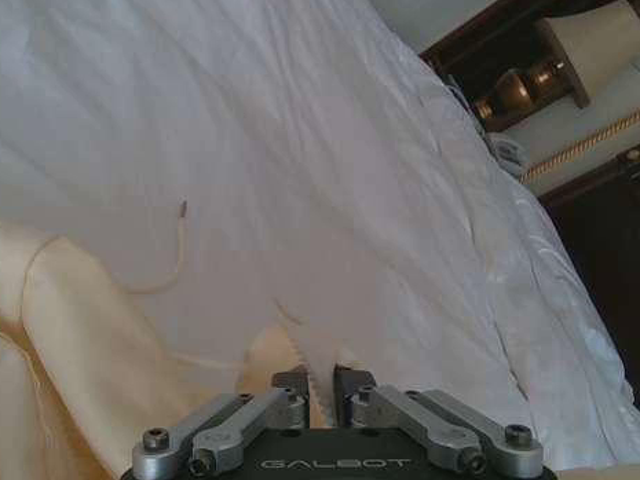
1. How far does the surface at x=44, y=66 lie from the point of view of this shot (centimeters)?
28.7 cm
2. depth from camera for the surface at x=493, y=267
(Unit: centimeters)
98.6 cm
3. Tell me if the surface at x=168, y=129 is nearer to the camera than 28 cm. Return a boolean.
false
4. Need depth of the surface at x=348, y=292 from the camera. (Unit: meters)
0.484 m
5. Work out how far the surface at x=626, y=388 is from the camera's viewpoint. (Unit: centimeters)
171.8 cm
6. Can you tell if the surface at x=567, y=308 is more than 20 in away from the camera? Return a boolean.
true
